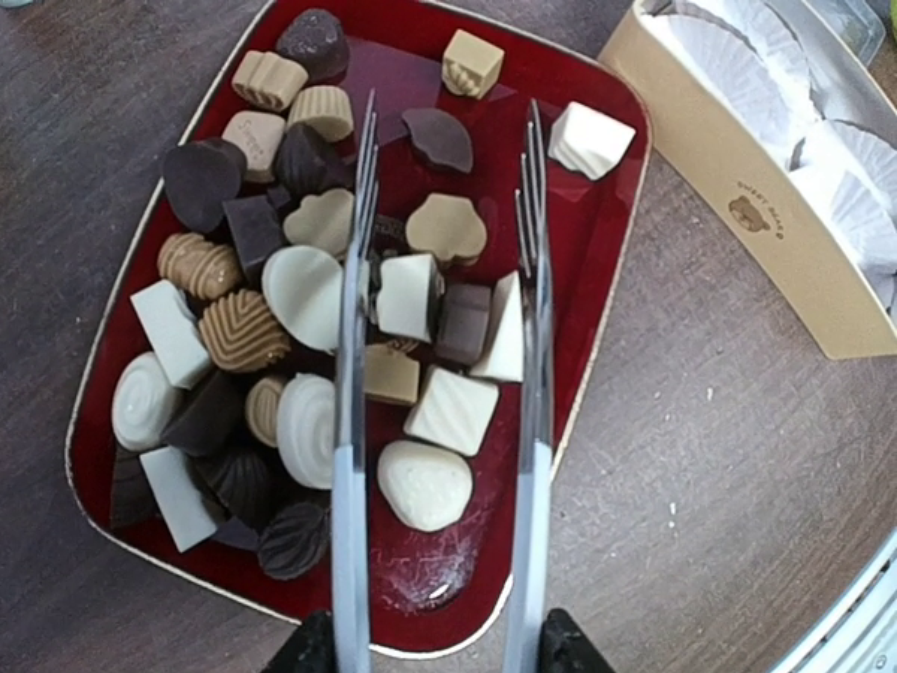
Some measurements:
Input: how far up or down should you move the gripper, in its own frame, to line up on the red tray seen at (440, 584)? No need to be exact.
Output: The TCP, moving up or down in the gripper frame to center on the red tray seen at (440, 584), needs to go 6 cm down.
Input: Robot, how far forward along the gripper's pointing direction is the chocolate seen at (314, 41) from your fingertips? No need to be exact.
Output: Along where the gripper points, the separation between its tips and the chocolate seen at (314, 41) is 14 cm.
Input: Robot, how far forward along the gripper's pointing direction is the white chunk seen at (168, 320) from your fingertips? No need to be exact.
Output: Along where the gripper points, the separation between its tips and the white chunk seen at (168, 320) is 8 cm.
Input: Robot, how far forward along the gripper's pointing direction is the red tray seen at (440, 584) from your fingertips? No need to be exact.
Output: Along where the gripper points, the separation between its tips and the red tray seen at (440, 584) is 7 cm.
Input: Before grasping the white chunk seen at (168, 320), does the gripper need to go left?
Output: yep
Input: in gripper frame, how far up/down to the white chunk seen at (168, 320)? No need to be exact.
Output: The up/down move of the end effector in its own frame that lines it up with the white chunk seen at (168, 320) is 4 cm up.
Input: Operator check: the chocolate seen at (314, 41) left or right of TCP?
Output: Relative to my fingers, the chocolate seen at (314, 41) is on my left.
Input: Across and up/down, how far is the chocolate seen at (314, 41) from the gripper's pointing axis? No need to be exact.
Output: The in-plane displacement from the gripper axis to the chocolate seen at (314, 41) amounts to 5 cm left and 14 cm up.
